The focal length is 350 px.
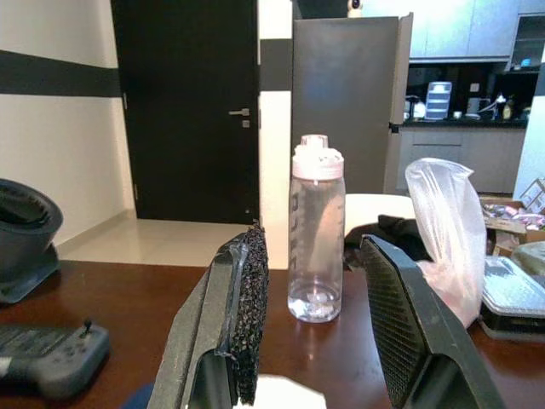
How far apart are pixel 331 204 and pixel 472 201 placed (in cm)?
18.8

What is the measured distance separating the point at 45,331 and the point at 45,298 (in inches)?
5.91

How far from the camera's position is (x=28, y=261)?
55.6cm

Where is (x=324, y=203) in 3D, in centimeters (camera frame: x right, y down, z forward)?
(6.4, 0.3, 44.5)

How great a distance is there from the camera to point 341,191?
451mm

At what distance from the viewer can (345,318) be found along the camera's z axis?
49.8 cm

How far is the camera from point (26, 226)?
54.0cm

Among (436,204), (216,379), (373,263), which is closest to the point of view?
(216,379)

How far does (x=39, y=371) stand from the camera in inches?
13.86

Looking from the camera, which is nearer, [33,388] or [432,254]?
[33,388]

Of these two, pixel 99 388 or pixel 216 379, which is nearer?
pixel 216 379

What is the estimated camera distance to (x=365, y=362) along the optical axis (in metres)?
0.413

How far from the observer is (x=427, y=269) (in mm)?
496

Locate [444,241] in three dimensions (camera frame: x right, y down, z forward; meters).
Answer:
(0.234, 0.056, 0.478)

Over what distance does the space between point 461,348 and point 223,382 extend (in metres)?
0.048

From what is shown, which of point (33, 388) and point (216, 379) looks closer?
point (216, 379)

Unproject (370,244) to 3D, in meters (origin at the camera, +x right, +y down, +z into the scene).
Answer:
(0.028, 0.013, 0.102)

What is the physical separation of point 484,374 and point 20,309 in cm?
63.6

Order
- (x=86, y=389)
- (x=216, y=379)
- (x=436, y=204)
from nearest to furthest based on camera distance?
(x=216, y=379)
(x=86, y=389)
(x=436, y=204)

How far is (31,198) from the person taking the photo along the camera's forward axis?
599 mm

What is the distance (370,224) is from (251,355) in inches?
32.75

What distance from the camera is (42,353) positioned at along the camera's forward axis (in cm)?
37.6

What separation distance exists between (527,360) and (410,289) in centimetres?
46.7
